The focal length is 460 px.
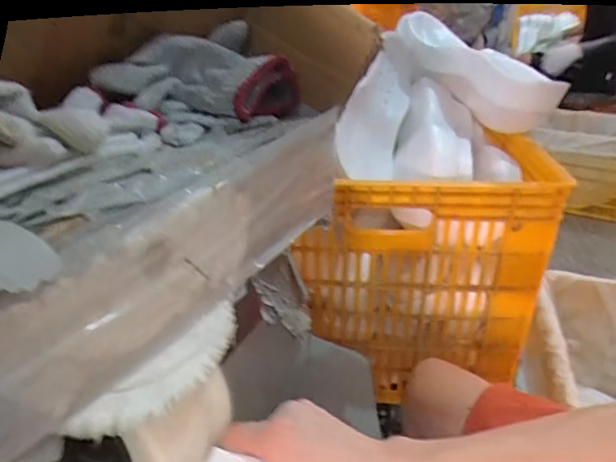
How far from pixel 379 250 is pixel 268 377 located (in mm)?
233

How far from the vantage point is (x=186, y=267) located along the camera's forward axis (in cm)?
28.4

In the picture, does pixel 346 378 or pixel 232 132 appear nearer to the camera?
pixel 232 132

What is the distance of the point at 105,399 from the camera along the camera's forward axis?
0.806ft

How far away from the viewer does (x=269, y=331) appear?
0.615 meters

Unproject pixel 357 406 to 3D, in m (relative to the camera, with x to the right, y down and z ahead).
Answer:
(0.064, 0.231, 0.611)

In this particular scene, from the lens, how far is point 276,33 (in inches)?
20.91

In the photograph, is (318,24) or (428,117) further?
(428,117)

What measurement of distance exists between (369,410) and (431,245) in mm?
238

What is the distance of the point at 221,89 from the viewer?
43.1 centimetres

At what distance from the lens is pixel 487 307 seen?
27.49 inches

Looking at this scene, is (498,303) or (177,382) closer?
(177,382)

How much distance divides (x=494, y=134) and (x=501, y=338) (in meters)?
0.369

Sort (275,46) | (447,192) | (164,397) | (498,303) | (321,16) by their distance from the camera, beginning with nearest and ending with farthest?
(164,397) → (321,16) → (275,46) → (447,192) → (498,303)

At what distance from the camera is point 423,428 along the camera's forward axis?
58.6cm

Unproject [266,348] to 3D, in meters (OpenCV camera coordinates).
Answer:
(-0.056, 0.157, 0.624)

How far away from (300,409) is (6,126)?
10.30 inches

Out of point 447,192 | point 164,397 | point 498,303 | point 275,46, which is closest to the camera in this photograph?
point 164,397

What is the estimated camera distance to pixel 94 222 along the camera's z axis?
9.00 inches

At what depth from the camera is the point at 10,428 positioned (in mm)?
208

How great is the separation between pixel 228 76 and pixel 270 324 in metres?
0.321

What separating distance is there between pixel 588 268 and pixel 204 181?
2338mm

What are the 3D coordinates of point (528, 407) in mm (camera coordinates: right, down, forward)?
(259, 207, 547)
